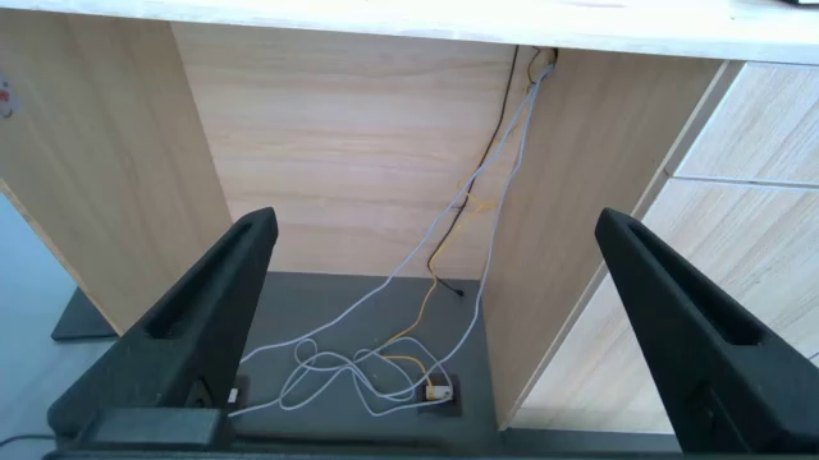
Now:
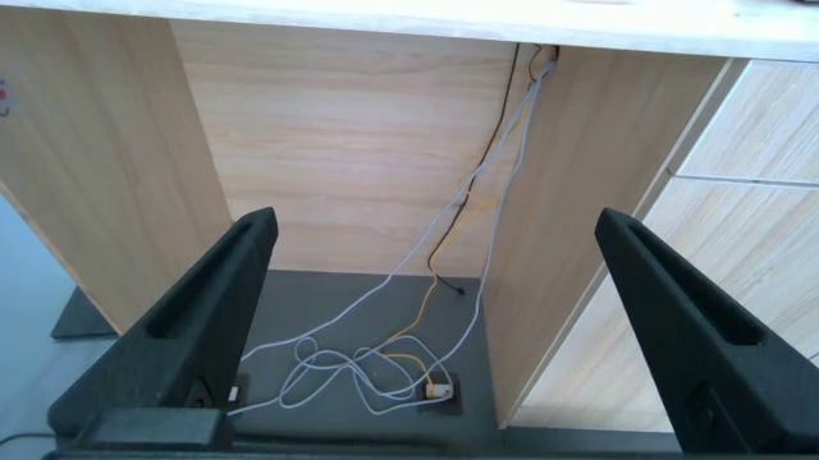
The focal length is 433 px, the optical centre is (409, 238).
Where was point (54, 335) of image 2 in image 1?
[55, 336]
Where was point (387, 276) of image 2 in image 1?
[386, 278]
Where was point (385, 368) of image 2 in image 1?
[385, 370]
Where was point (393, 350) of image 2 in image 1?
[393, 352]
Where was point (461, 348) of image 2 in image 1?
[461, 349]
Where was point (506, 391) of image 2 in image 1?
[505, 393]
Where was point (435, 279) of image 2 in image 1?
[435, 280]
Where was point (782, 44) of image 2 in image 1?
[777, 46]
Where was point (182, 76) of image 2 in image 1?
[183, 78]
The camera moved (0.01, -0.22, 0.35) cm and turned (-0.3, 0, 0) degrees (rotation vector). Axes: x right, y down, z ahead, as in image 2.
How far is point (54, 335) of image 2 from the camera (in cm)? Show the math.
Same point in image 1: (55, 336)
Lens distortion: small
Without the rotation = (55, 336) rotated by (0.3, 0, 0) degrees = (55, 334)
Disparity in x = 55 − 54 = 1 px, too small to triangulate
Estimated depth ≈ 124.6 cm
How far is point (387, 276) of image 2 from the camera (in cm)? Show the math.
Same point in image 1: (386, 278)
Lens distortion: small
Without the rotation = (386, 278) rotated by (0.3, 0, 0) degrees = (386, 276)
Disparity in x = 386 − 387 = -1 px, too small to triangulate
Estimated depth ≈ 134.9 cm
